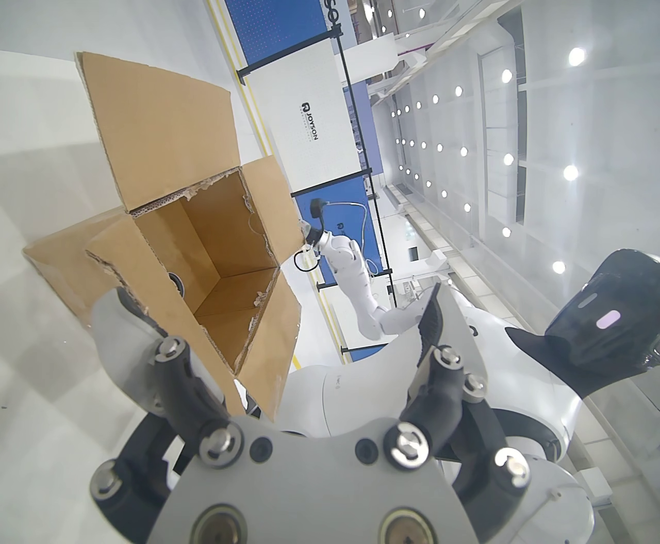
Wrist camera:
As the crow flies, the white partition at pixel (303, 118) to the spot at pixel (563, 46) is 4.06m.
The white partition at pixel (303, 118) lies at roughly 2.73m from the camera.
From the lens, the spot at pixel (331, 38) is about 2.31m away.
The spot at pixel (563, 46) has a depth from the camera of 3.04m.
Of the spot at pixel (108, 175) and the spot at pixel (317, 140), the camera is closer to the spot at pixel (108, 175).
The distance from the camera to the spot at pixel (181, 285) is 0.38m.
